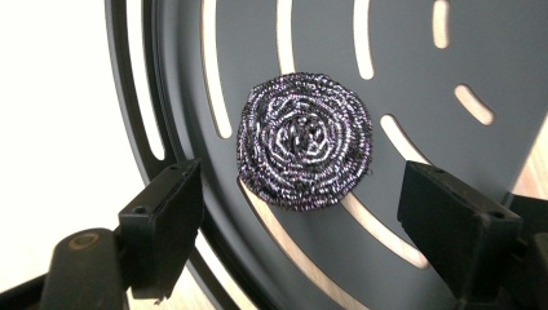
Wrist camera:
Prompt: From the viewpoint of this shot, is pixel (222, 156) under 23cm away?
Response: yes

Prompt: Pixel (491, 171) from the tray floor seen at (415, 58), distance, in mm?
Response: ~72mm

